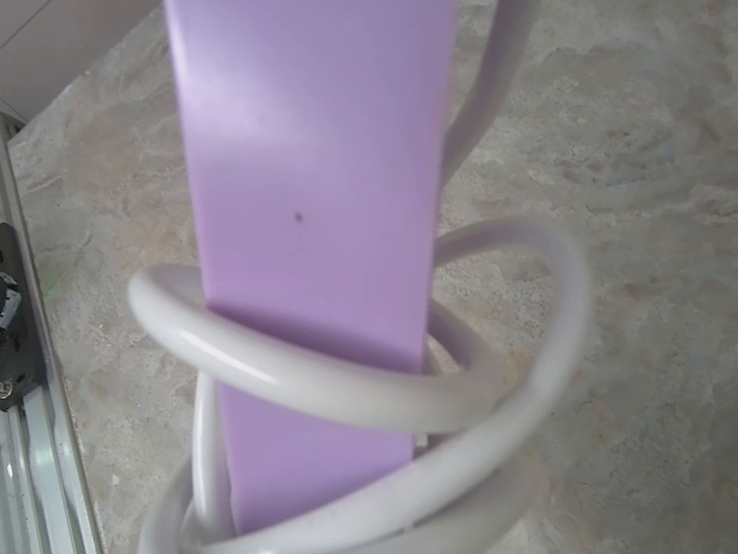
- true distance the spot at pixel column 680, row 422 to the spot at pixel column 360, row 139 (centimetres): 26.1
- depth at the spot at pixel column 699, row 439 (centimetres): 23.7
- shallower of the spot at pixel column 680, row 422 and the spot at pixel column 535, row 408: spot at pixel column 535, row 408
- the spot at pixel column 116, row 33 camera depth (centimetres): 59.2
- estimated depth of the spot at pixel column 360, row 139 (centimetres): 5.5
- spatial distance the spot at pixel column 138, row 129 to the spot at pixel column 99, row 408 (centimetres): 28.6
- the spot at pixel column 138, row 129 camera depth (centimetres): 45.6
